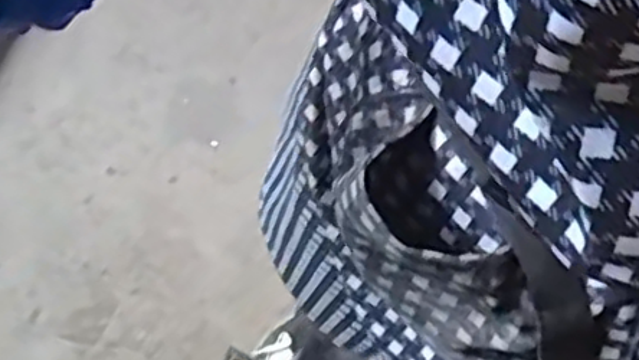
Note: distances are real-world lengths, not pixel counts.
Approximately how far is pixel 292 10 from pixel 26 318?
66.5 cm

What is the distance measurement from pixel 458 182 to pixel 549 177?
12.5 cm

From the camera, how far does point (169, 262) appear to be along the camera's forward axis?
4.354 ft

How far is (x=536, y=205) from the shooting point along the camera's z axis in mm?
270

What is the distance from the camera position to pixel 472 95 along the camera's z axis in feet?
0.874

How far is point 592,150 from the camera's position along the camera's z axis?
0.222 meters

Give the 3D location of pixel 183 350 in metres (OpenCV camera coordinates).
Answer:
(-0.191, 0.244, 1.263)

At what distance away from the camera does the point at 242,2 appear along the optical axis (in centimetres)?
149.0

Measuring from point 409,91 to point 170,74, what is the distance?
3.625 feet

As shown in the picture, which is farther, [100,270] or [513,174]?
[100,270]

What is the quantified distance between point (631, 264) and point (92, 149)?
48.73 inches

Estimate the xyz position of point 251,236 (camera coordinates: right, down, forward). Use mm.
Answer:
(-101, 86, 1331)

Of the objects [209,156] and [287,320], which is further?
[209,156]

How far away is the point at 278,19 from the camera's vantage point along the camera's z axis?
1518 millimetres

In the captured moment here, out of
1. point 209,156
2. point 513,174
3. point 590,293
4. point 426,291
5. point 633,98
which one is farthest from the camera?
point 209,156

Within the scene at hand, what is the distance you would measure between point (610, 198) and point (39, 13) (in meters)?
0.241

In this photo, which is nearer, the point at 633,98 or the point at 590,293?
the point at 633,98

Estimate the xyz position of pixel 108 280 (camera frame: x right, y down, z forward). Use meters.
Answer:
(-0.309, 0.147, 1.313)

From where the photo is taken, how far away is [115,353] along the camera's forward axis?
1.263 meters

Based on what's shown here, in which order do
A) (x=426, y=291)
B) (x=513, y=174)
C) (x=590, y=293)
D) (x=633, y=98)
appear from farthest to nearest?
(x=426, y=291) > (x=590, y=293) > (x=513, y=174) > (x=633, y=98)

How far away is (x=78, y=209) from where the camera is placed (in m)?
1.340

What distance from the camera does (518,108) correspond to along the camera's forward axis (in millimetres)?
258

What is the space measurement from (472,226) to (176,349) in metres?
0.942
